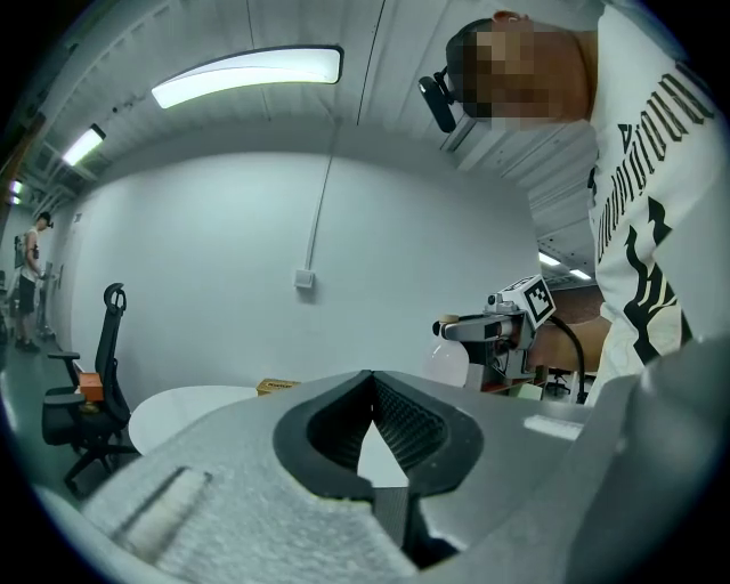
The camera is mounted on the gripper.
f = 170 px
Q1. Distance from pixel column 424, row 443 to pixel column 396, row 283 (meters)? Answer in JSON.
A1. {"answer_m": 0.938}

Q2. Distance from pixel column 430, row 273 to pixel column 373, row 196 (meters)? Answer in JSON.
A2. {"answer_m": 0.604}

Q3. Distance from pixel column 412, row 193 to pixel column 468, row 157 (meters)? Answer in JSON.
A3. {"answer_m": 0.654}

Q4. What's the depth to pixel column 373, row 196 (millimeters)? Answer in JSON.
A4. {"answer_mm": 1019}

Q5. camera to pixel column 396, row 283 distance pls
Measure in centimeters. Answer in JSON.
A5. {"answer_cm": 97.6}

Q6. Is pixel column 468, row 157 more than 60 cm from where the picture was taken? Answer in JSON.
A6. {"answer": true}

